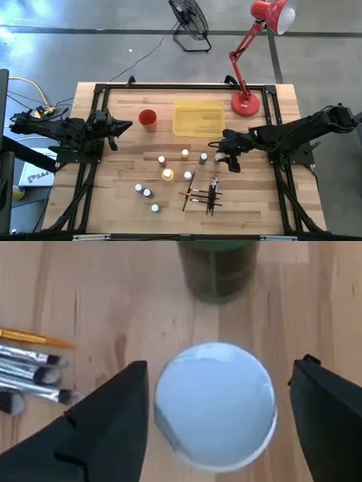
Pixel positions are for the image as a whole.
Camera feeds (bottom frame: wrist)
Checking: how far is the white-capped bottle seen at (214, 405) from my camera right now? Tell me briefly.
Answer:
Approximately 0.101 m.
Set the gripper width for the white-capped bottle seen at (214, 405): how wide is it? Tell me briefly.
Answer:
Maybe 0.030 m.
